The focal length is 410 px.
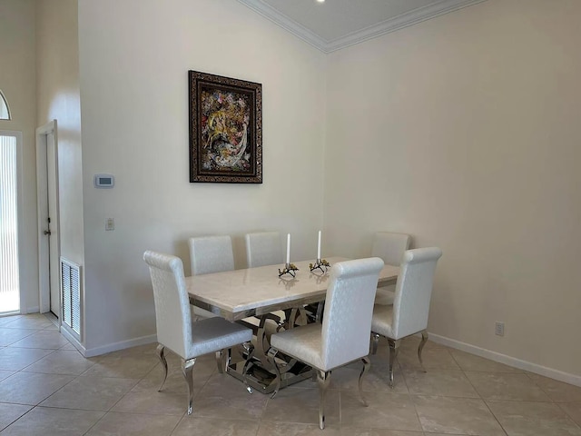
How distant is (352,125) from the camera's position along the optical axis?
4805mm

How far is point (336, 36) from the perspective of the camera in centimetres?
480

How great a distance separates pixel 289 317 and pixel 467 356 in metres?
1.64

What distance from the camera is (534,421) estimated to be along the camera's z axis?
2.58m

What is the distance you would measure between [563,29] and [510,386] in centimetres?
273

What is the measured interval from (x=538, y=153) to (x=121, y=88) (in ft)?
11.7

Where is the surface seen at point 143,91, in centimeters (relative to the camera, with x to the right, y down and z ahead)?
(-134, -116, 372)

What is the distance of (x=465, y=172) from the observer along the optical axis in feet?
12.3

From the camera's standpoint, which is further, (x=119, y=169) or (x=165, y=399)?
(x=119, y=169)

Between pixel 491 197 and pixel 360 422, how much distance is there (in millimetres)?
2210

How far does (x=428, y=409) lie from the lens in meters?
2.72

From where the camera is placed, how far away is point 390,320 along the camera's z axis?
10.1 feet

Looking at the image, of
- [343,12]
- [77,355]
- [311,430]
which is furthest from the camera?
[343,12]

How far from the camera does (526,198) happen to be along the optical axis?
3332 millimetres

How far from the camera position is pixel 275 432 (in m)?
2.44

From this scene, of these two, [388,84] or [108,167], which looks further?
[388,84]

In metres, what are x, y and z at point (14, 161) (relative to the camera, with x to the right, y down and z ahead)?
(-3.13, -0.64, 4.60)

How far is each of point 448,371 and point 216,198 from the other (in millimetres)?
2706

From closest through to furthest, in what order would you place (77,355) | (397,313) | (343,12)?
(397,313), (77,355), (343,12)

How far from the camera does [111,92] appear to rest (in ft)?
11.6

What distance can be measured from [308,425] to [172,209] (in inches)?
92.9

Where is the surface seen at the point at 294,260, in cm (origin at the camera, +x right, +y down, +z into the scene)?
(5, 52, 502)

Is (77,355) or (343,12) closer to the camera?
(77,355)
